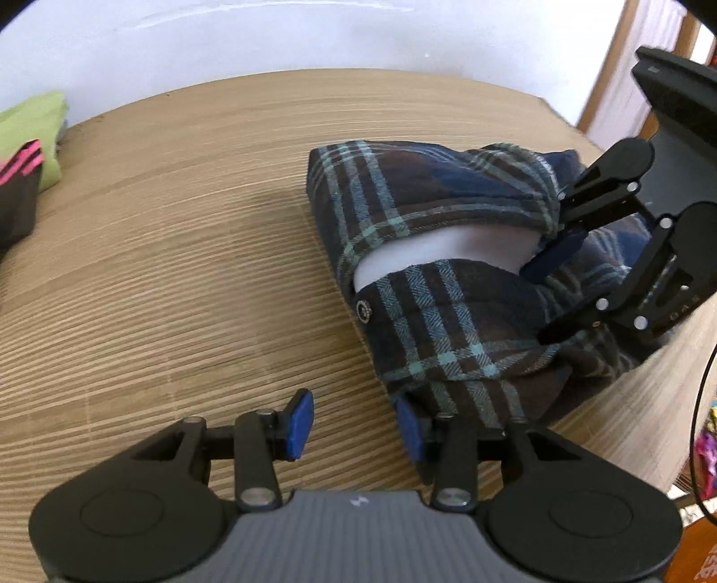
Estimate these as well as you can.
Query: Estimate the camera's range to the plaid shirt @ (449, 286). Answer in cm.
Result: 16.0
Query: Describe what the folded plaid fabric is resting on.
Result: The folded plaid fabric is on the wooden table.
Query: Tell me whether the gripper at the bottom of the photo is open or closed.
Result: It is open.
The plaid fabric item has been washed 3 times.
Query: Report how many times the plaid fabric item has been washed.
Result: 3 times
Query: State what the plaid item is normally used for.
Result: It looks like a garment, which is normally worn as clothing.
